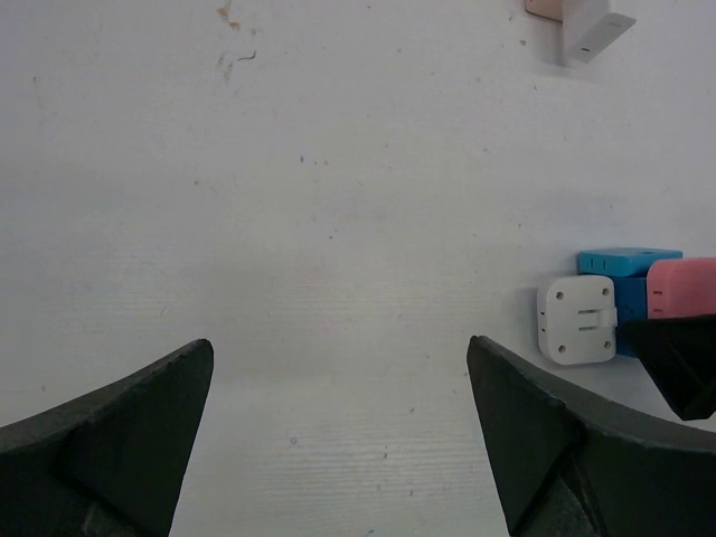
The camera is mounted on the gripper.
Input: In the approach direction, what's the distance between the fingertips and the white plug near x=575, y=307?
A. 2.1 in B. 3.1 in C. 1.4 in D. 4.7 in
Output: D.
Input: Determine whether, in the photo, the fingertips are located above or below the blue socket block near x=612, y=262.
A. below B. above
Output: A.
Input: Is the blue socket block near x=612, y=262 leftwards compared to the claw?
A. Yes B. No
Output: B.
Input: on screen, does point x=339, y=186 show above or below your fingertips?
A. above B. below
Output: A.
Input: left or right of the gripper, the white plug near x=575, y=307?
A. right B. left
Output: A.
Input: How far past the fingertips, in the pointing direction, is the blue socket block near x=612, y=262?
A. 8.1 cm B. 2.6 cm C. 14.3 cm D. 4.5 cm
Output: C.
